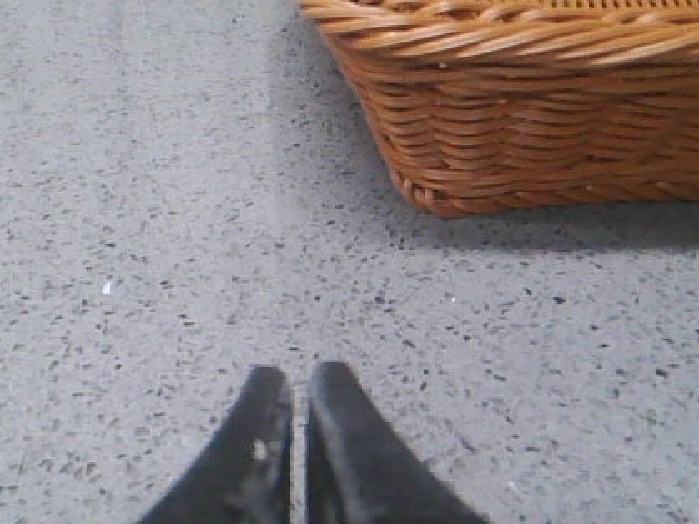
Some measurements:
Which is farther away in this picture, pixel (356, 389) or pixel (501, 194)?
pixel (501, 194)
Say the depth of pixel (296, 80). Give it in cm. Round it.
about 31 cm
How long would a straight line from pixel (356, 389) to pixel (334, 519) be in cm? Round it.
about 2 cm
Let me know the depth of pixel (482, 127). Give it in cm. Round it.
about 20 cm
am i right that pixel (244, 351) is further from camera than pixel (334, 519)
yes
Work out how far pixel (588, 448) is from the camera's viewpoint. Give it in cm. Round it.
about 18 cm
